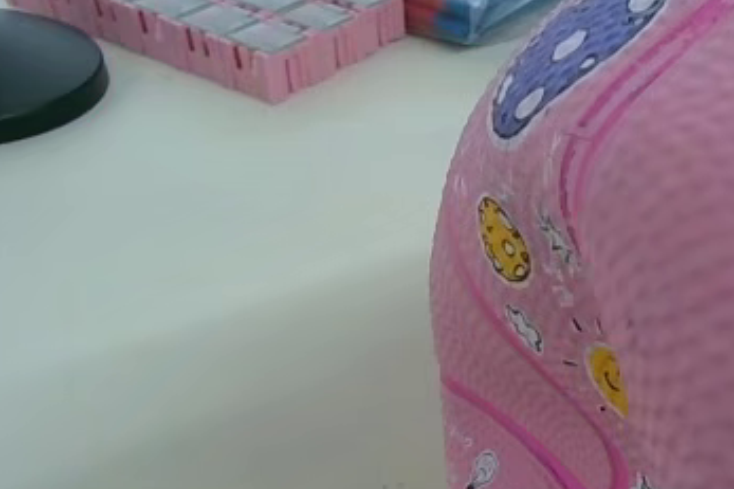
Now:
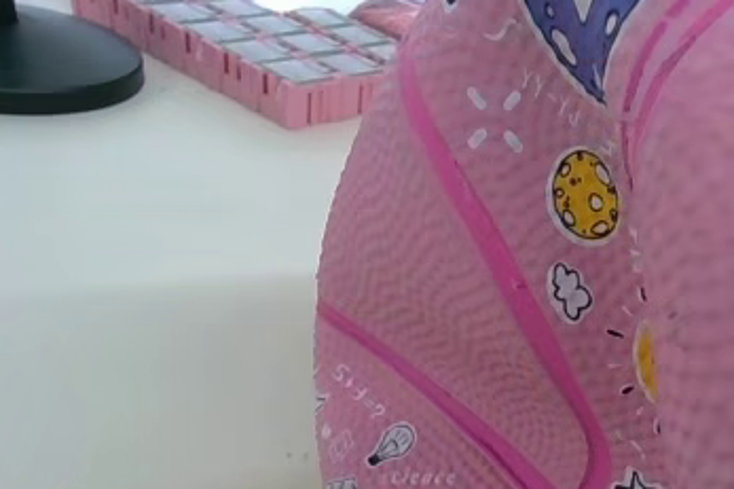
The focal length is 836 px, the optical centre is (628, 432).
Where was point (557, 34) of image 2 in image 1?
moved
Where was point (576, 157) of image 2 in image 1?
hidden
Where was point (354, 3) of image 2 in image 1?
out of view
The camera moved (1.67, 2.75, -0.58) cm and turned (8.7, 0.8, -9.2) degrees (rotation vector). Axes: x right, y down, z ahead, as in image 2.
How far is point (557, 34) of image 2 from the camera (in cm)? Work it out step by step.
In image 1: it moved, so can't triangulate
Estimated depth ~ 9.3 cm
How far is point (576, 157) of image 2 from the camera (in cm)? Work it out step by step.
In image 1: hidden, so can't triangulate
Estimated depth ~ 10.1 cm
